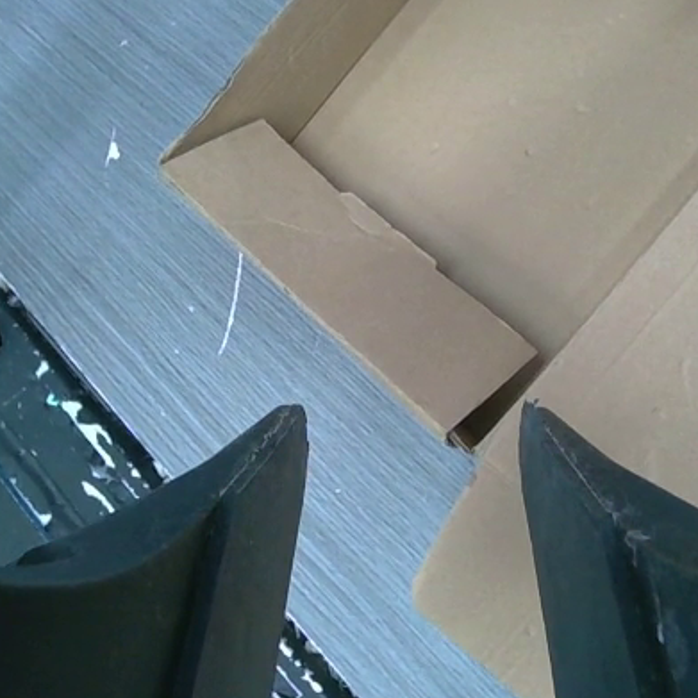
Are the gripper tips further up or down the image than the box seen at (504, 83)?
down

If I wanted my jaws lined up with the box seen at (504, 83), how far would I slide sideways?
44 millimetres right

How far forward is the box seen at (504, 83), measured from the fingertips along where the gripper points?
228 millimetres

